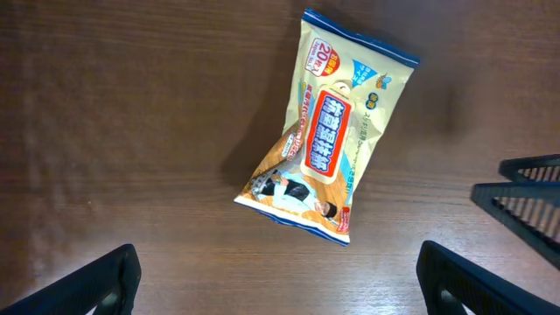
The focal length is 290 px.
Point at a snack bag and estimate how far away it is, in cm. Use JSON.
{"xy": [353, 71], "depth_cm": 30.2}
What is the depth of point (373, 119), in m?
0.32
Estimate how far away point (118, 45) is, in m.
0.30
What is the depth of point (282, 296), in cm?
34.8
